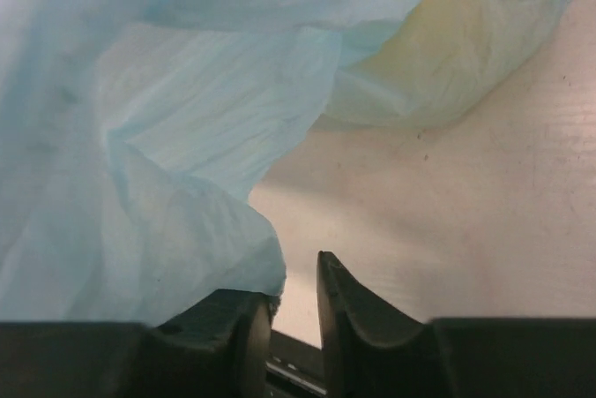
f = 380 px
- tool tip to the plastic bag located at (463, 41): 11.3 centimetres
